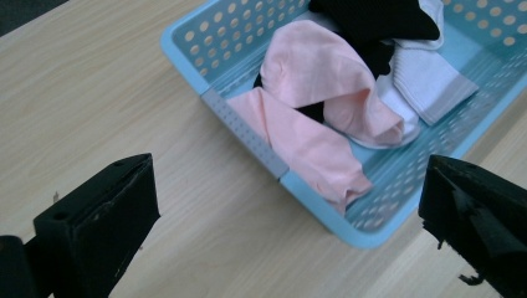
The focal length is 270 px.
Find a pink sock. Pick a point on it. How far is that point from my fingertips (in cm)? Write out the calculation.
Where the fingertips would meet: pixel (286, 166), depth ~ 11.4 cm
Pink sock: pixel (311, 145), depth ~ 24.5 cm
Ahead = object depth - fingertip depth = 24.5 - 11.4 = 13.1 cm
Right of the fingertips ~ 3.4 cm
Down from the fingertips ~ -1.0 cm
Distance = sqrt(ahead**2 + right**2 + down**2) = sqrt(13.1**2 + 3.4**2 + (-1.0)**2) = 13.6 cm
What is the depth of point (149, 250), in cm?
22.9
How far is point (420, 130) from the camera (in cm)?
26.3
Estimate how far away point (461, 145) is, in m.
0.171
